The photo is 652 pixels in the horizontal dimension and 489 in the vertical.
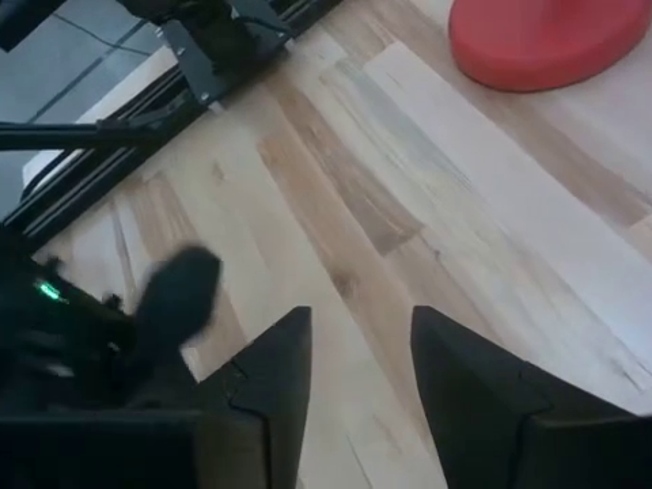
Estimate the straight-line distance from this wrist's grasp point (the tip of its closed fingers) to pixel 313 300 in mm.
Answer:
246

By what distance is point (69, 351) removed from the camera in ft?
0.782

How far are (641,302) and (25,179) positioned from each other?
72.1 cm

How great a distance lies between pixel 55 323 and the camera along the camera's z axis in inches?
9.41

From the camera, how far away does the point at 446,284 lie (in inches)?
12.34

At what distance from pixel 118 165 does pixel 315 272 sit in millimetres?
306

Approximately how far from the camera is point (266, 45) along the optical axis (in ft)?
1.546

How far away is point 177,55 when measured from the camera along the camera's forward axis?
0.531 m

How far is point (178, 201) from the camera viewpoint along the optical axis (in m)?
0.470

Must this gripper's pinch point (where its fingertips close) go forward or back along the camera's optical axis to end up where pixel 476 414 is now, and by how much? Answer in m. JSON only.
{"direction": "back", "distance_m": 0.037}

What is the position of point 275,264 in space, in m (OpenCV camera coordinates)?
(-0.044, 0.017, 0.383)

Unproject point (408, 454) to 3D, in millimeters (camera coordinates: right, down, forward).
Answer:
(52, 134, 280)

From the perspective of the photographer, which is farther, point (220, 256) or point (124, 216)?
point (124, 216)

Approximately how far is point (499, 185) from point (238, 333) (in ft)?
0.781

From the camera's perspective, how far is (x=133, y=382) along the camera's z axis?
24.6cm

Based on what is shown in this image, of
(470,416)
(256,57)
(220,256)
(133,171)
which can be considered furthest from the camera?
(133,171)

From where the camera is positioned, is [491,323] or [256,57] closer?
[491,323]

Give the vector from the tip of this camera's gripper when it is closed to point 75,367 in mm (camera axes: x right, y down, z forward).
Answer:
(-146, 48, 127)

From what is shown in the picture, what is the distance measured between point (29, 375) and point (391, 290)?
23.0 cm

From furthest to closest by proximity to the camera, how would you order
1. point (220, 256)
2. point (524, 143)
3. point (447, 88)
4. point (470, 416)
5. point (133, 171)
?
point (133, 171), point (220, 256), point (447, 88), point (524, 143), point (470, 416)

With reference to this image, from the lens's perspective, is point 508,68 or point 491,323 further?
point 508,68

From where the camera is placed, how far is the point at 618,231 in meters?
0.280

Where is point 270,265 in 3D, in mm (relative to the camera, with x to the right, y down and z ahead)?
(-48, 18, 385)

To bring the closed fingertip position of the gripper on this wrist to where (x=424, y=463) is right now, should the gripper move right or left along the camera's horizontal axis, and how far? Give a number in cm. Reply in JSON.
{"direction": "right", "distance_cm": 5.2}

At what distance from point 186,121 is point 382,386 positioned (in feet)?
1.236

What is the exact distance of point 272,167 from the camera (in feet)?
1.414

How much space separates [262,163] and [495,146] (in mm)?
217
